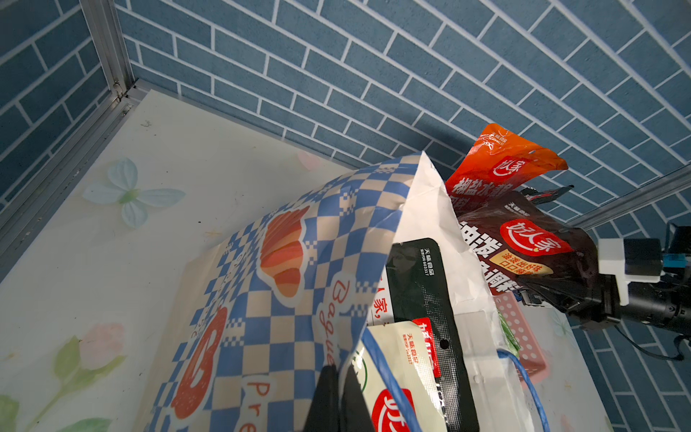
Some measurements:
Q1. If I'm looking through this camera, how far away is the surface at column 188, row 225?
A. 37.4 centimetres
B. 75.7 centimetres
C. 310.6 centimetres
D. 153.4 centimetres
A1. A

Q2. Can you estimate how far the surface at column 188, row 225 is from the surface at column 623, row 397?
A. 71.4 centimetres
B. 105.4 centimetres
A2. B

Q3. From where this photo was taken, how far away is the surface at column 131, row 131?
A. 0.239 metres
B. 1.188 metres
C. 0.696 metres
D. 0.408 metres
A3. D

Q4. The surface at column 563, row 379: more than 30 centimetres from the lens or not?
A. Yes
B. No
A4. A

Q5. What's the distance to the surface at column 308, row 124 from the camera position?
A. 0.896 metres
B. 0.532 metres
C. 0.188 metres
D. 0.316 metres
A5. B

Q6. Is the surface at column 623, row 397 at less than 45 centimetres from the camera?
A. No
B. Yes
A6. A

